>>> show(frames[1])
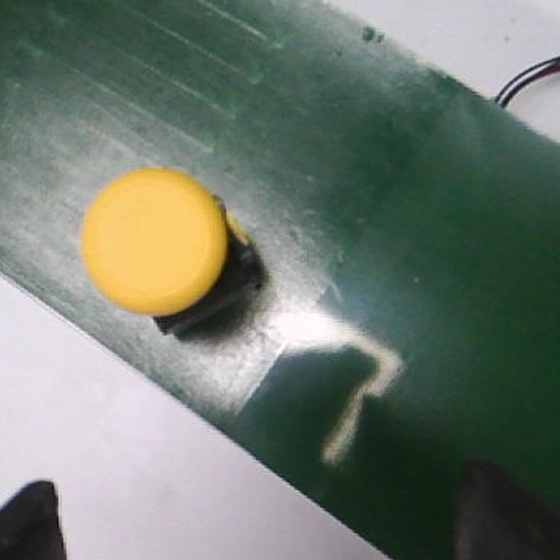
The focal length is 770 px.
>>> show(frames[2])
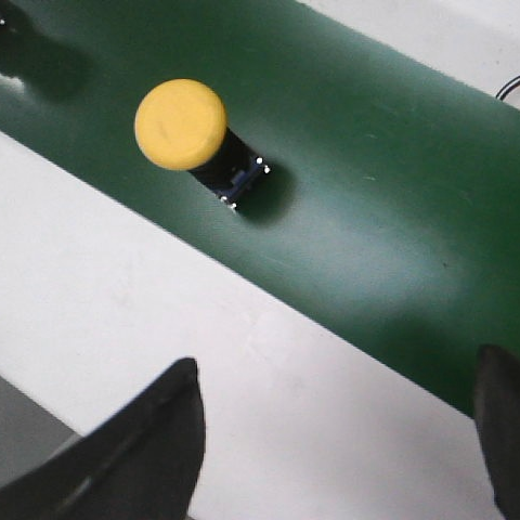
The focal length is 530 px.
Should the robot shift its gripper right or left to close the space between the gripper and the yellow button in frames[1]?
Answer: Left.
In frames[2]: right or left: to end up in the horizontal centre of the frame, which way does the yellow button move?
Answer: Right.
